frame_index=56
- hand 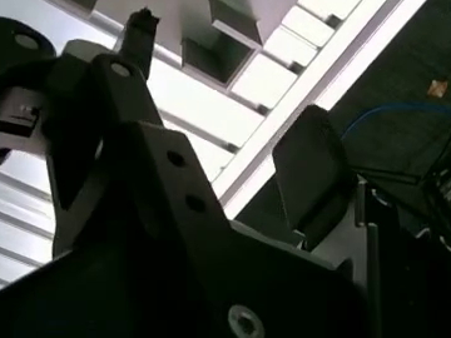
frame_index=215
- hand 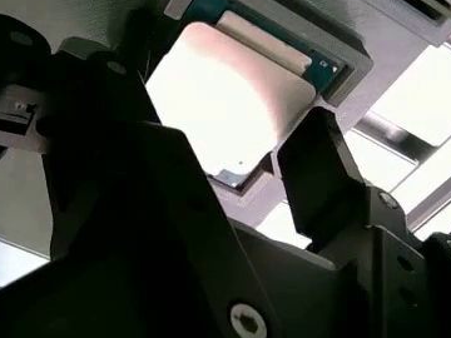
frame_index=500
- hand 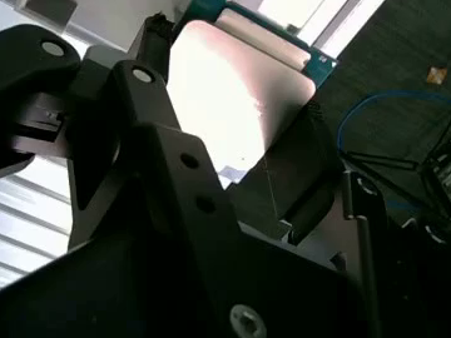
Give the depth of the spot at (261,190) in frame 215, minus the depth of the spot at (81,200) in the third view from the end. 8.3cm.
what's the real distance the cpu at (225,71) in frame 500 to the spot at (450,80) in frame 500 About 138.8cm.
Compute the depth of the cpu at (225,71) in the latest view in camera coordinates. About 14.1cm.
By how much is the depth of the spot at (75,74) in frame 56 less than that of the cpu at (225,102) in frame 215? 3.3cm.
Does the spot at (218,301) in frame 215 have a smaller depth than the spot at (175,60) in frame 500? Yes.
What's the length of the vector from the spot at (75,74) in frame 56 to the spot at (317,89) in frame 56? About 26.9cm.
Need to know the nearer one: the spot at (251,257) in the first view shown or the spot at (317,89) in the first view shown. The spot at (251,257) in the first view shown.
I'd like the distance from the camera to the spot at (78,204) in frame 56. About 9.9cm.
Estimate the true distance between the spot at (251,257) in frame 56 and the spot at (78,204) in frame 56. About 3.9cm.
